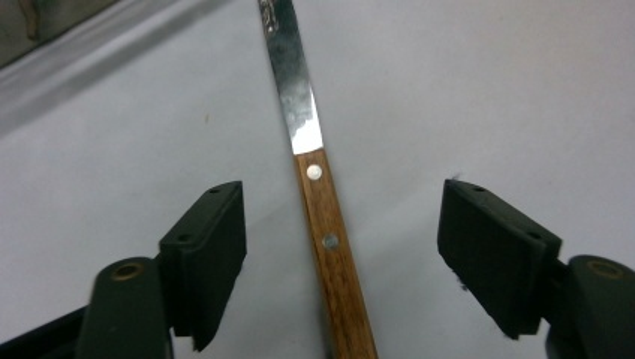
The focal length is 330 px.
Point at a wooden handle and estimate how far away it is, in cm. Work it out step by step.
Location: (349, 323)
Edges: (315, 260), (351, 253)
Apparent span = sqrt((351 - 315)^2 + (260 - 253)^2) = 37 px
Actual span: about 1.3 cm
Depth = focal length * actual span / apparent span = 330 * 1.3 / 37 = 11.6 cm
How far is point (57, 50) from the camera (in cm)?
13.7
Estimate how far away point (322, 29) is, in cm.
14.5
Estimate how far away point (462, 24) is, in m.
0.148
